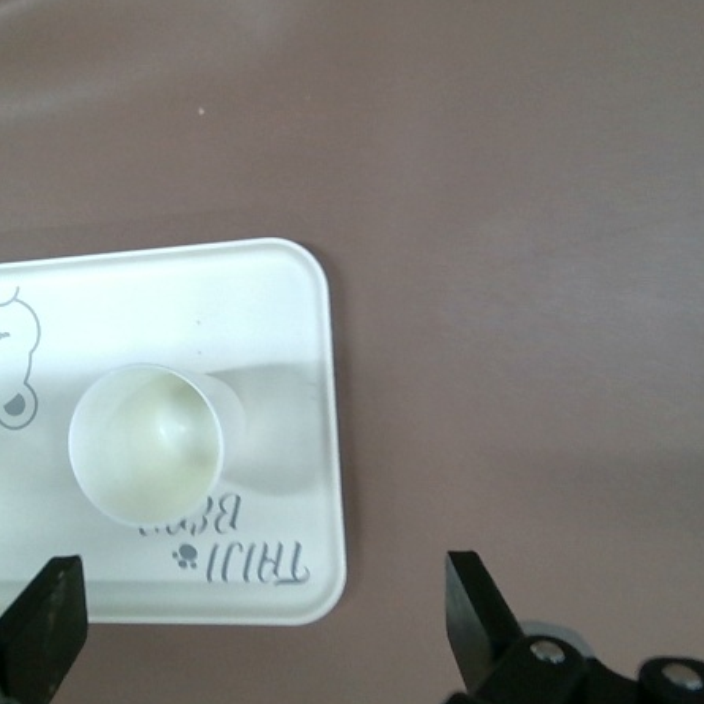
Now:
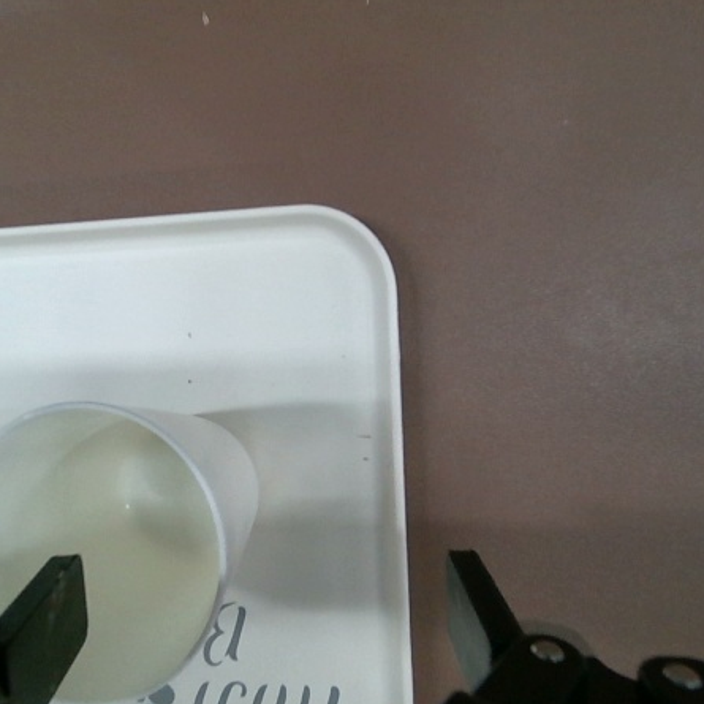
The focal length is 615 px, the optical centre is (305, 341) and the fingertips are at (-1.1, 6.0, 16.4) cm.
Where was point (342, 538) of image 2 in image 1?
[298, 450]
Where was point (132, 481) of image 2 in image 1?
[164, 416]
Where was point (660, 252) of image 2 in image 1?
[497, 261]
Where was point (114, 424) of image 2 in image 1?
[153, 381]
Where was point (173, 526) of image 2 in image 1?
[191, 444]
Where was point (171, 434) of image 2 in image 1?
[196, 383]
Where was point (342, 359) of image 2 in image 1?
[296, 335]
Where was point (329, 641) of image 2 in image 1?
[292, 515]
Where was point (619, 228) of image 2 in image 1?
[471, 246]
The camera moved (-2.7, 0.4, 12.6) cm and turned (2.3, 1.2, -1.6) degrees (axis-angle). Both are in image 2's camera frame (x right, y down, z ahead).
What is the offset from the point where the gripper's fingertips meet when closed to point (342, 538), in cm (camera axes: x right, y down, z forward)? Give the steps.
Same point in image 1: (298, 450)
Lens distortion: small
Without the rotation = (298, 450) rotated by (-2.3, -1.2, 1.6) degrees = (282, 475)
Disparity in y = 475 - 538 = -63 px
Pixels from centre = 475 - 341 = 134 px
Depth = (focal length × move down - pixels from centre × move ahead) / disparity = (615 × 0.4 - 134 × 12.6) / (-63) = (246 - 1688.4) / (-63) = -1442.4 / (-63) = 22.9 cm
Right of the camera = (x - centre x) × depth / focal length = (342 - 305) × 22.9 / 615 = 1.4 cm
Down from the camera = (y - centre y) × depth / focal length = (538 - 341) × 22.9 / 615 = 7.3 cm
From the fingertips = (right, down, depth) - fingertips = (1.4, 7.3, 22.9) - (-1.1, 6.0, 16.4) = (2.5, 1.3, 6.5) cm
Would closing now pinch that exact spot? no
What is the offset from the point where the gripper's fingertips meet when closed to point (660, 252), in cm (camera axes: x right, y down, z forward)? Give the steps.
Same point in image 1: (497, 261)
Lens distortion: small
Without the rotation = (497, 261) rotated by (-2.3, -1.2, 1.6) degrees = (484, 292)
Disparity in x = 484 - 660 = -176 px
Pixels from centre = 484 - 305 = 179 px
Depth = (focal length × move right - pixels from centre × move ahead) / disparity = (615 × (-2.7) - 179 × 12.6) / (-176) = (-1660.5 - 2255.4) / (-176) = -3915.9 / (-176) = 22.2 cm
Right of the camera = (x - centre x) × depth / focal length = (660 - 305) × 22.2 / 615 = 12.8 cm
Down from the camera = (y - centre y) × depth / focal length = (252 - 341) × 22.2 / 615 = -3.2 cm
From the fingertips = (right, down, depth) - fingertips = (12.8, -3.2, 22.2) - (-1.1, 6.0, 16.4) = (13.9, -9.2, 5.8) cm
Would closing now pinch that exact spot? no
